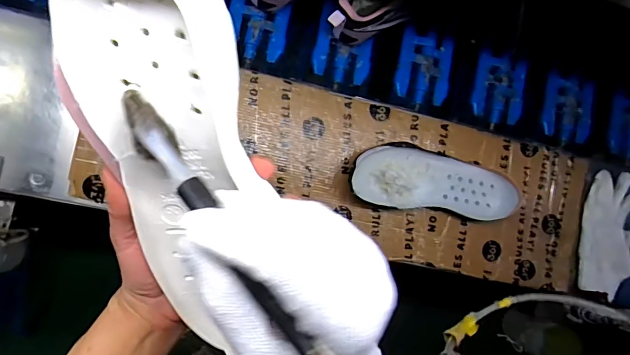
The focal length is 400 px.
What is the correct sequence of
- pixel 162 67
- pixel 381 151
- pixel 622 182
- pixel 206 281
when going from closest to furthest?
pixel 206 281
pixel 162 67
pixel 381 151
pixel 622 182

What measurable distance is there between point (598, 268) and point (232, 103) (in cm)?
69.4

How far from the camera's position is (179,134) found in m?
0.223

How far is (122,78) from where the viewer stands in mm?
206

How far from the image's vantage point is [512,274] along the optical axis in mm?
641

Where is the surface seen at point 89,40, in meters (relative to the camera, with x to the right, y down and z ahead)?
(-0.107, -0.065, 0.190)

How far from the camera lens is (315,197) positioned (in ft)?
1.957

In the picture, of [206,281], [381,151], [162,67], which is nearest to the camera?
[206,281]

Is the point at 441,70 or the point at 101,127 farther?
the point at 441,70

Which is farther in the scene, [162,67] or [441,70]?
[441,70]

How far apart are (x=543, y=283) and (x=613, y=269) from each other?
4.81 inches

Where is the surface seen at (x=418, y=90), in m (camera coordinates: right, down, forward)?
(0.166, -0.140, 0.645)

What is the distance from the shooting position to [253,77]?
1.893 ft

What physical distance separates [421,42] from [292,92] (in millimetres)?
237

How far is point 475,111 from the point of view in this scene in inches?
26.28

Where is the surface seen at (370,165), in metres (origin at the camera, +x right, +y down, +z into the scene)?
(0.079, -0.017, 0.571)

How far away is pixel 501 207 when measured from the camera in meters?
0.603

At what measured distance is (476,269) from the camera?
633 millimetres

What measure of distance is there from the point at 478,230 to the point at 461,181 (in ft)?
0.277

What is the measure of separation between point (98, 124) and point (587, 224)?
28.65 inches

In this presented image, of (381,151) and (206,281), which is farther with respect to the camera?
(381,151)

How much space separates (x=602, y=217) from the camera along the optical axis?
0.644 meters

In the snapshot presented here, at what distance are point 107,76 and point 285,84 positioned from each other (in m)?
0.393
